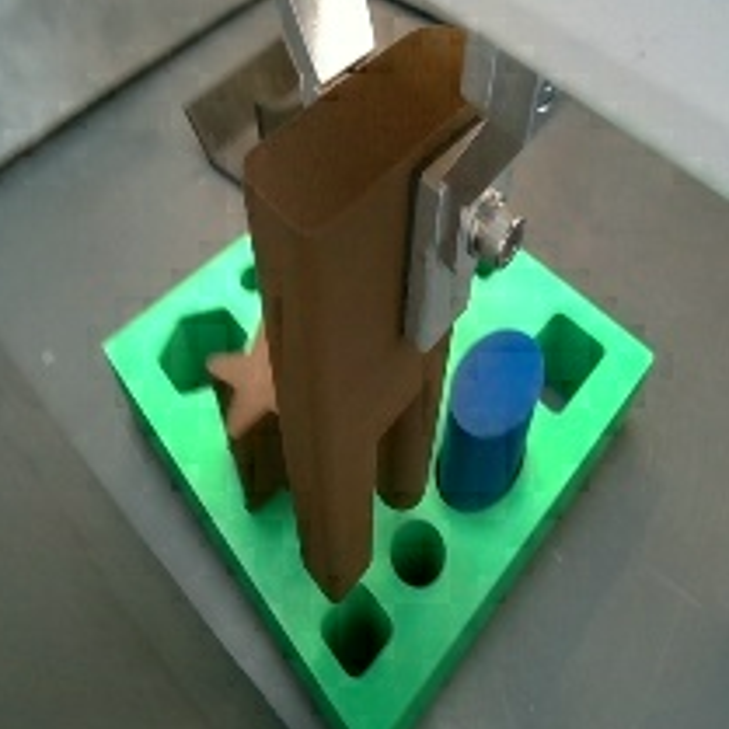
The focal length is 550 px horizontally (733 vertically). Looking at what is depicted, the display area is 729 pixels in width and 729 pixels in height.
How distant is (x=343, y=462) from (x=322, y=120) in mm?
73

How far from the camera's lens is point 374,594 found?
24.7cm

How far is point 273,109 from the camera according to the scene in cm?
41.5

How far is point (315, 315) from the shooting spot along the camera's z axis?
11.8 centimetres

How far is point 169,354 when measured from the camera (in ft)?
1.08

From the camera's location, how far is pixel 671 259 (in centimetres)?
42.6

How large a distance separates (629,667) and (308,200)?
0.867ft

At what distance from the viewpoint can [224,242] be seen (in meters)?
0.44

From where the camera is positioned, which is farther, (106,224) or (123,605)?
(106,224)

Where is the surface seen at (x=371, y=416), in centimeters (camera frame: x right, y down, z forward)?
(0.2, 1.2, 16.0)

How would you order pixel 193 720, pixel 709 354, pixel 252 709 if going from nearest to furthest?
pixel 193 720 → pixel 252 709 → pixel 709 354

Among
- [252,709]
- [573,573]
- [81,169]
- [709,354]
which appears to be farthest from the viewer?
[81,169]

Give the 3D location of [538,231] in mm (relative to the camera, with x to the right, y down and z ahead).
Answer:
(140, -80, 443)

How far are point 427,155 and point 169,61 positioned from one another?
1.827ft

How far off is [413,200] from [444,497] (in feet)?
0.55

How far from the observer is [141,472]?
13.29 inches

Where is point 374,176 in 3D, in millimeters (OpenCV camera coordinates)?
(2, -29, 112)

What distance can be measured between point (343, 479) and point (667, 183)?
1.414ft

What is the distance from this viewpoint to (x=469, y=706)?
0.881 ft

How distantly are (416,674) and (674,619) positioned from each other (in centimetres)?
15.5

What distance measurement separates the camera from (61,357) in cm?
38.5

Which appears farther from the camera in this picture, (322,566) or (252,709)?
(252,709)
